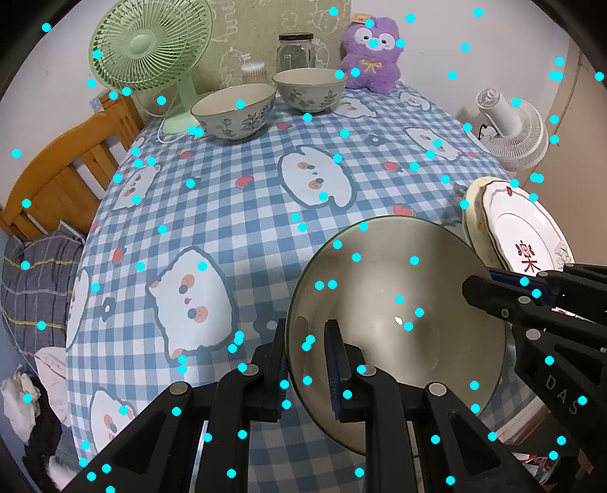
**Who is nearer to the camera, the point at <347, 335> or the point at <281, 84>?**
It's the point at <347, 335>.

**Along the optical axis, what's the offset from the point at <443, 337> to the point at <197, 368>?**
About 1.2 inches.

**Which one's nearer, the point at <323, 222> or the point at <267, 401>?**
That would be the point at <267, 401>.

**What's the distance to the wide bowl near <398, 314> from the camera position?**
Close to 5.7 inches.

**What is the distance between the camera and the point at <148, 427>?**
Its depth is about 1.8 inches.

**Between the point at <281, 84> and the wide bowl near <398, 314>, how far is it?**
That's roughly 13.7 inches.

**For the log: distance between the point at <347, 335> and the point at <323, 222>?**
Estimated: 4.8 inches.

